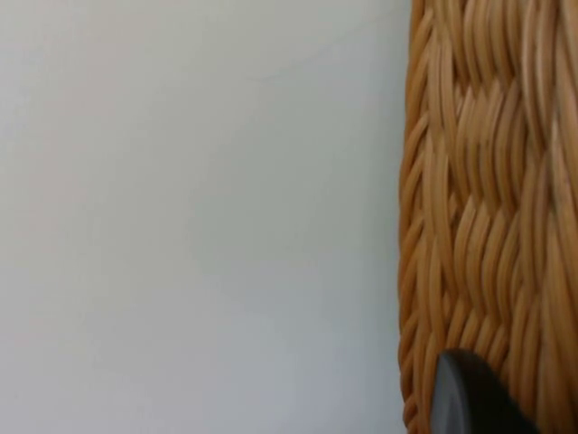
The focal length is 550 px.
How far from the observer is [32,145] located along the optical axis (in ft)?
0.736

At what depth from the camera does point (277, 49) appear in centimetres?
26.7

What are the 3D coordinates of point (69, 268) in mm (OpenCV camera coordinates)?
(-93, 17, 234)

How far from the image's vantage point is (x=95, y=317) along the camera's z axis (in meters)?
0.240

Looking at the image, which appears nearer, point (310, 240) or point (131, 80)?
point (131, 80)

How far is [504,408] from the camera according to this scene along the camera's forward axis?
90 mm

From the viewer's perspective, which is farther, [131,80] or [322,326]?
[322,326]

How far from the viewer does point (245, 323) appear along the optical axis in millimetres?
271

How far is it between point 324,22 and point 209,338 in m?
0.164

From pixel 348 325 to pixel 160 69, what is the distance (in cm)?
15.9

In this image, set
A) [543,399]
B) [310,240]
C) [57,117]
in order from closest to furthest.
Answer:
[543,399], [57,117], [310,240]

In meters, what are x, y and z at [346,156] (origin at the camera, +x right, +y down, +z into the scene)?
(0.028, -0.037, 0.288)

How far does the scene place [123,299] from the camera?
0.244m

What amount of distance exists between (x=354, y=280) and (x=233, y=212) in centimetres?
7.9

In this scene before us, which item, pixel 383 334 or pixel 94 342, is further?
pixel 383 334

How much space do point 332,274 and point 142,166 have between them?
0.366 feet

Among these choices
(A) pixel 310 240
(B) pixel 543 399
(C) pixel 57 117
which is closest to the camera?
(B) pixel 543 399

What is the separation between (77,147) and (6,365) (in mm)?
93

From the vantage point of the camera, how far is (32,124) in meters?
0.224

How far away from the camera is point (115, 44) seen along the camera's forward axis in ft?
0.770

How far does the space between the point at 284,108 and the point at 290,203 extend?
47 millimetres

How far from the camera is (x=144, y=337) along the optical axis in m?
0.250

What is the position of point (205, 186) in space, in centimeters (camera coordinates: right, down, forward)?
(-4.0, -1.9, 25.7)
